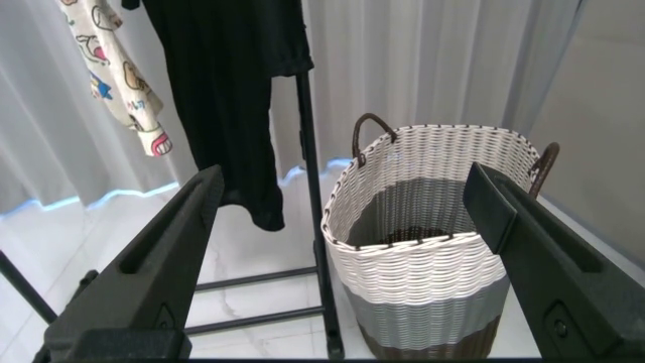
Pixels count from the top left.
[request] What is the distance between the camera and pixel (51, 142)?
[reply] It's roughly 45.0 in from the lens.
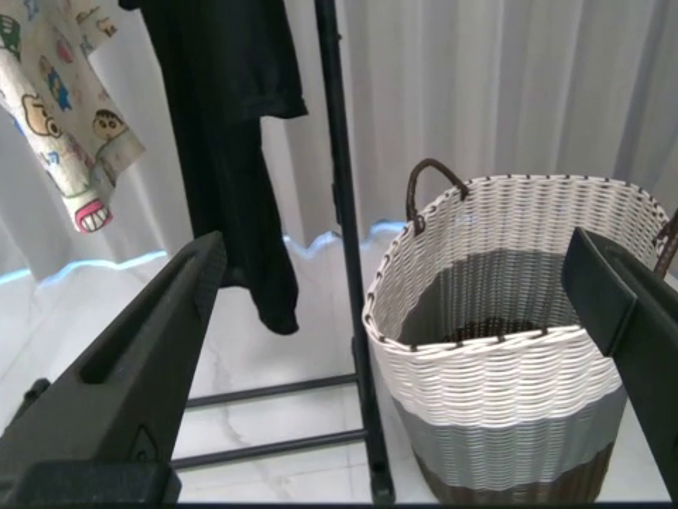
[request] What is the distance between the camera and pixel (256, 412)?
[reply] It's roughly 38.3 in from the lens.
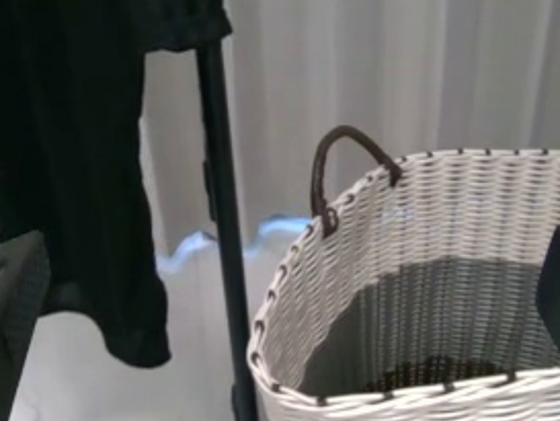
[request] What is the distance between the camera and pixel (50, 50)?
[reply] It's roughly 21.1 in from the lens.
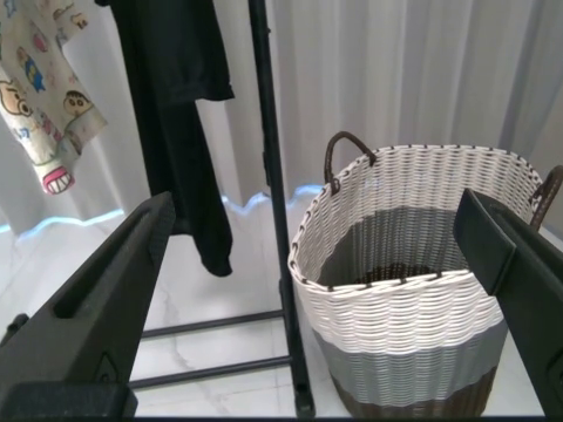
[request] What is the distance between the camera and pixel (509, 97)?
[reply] It's roughly 47.0 in from the lens.
